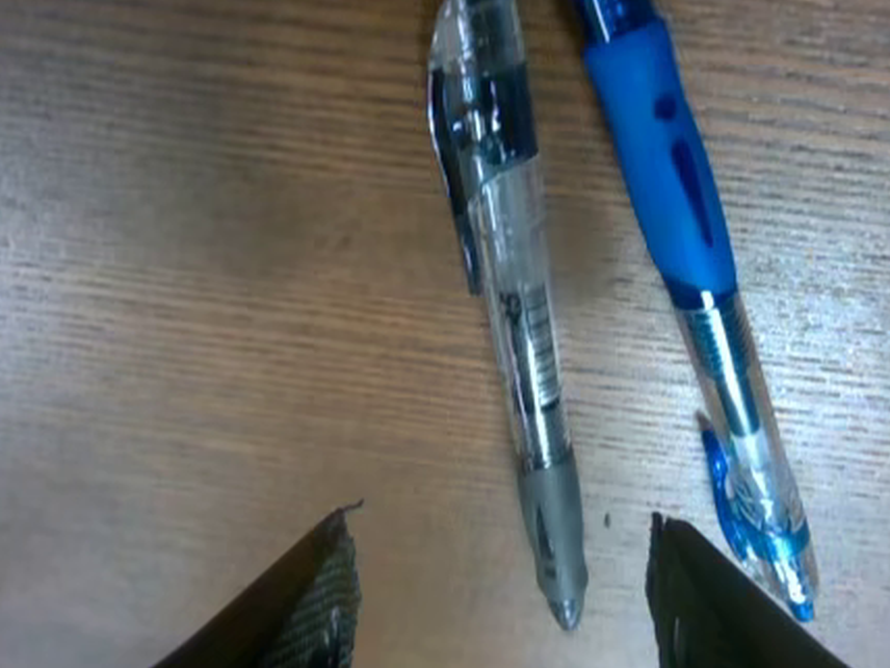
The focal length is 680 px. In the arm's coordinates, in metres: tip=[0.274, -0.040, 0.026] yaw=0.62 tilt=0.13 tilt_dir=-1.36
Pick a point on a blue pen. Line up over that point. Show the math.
Blue pen: at (631, 57)
Going straight down, the gripper lands at: (515, 425)
Offset right in the image: about 0.014 m
Offset up in the image: about 0.061 m
Image right, in the arm's axes = (cos(yaw), sin(yaw)) = (cos(0.62), sin(0.62)) = (0.814, 0.581)
Image up, in the arm's axes = (-sin(yaw), cos(yaw)) = (-0.581, 0.814)
Move = offset right * image right + offset up * image up = 0.014 * (0.814, 0.581) + 0.061 * (-0.581, 0.814) = (-0.024, 0.058) m
Goal = tip + move = (0.274, -0.040) + (-0.024, 0.058) = (0.250, 0.018) m
Length of the move = sqrt((-0.024)^2 + 0.058^2) = 0.063 m
Already lined up (within 0.02 m)? 0.063 >= 0.02, so no
